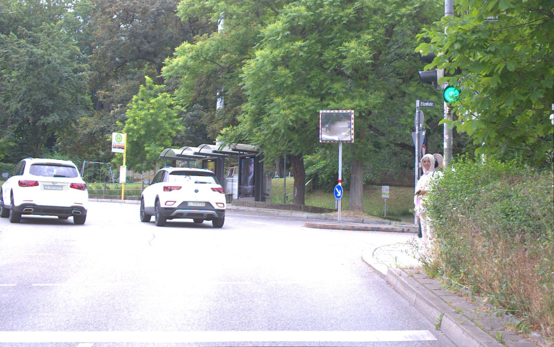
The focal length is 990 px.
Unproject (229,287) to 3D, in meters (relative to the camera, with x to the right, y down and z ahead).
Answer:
(-0.54, 1.38, 11.69)

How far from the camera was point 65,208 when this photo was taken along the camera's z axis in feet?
77.8

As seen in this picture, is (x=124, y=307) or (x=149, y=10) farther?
(x=149, y=10)

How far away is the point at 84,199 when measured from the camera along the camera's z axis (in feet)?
78.3

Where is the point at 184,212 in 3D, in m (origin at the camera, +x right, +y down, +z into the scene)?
(-2.27, 1.04, 24.72)

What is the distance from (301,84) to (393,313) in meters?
24.6

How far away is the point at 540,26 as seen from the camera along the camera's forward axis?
10.5m

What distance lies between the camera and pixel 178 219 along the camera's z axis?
2500 centimetres

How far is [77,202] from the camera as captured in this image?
78.0 feet

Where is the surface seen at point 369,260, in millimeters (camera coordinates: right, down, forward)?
(1492, 1416, 15645)

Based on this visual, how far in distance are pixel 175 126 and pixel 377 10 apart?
25.5 metres

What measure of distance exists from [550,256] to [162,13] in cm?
5945

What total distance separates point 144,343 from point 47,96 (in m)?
50.7

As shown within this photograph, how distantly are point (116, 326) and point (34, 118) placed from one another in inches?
2052

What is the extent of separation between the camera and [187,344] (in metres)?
8.20

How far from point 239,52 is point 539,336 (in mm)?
30663

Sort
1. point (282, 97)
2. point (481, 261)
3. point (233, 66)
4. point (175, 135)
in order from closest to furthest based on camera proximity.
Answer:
point (481, 261) < point (282, 97) < point (233, 66) < point (175, 135)

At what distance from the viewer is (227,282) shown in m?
12.4

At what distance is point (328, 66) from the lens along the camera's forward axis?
123 ft

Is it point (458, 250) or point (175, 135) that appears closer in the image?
point (458, 250)

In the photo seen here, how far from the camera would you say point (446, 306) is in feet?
30.4

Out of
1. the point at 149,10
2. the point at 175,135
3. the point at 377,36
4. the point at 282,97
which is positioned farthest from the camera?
the point at 149,10

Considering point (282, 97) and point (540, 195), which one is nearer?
point (540, 195)
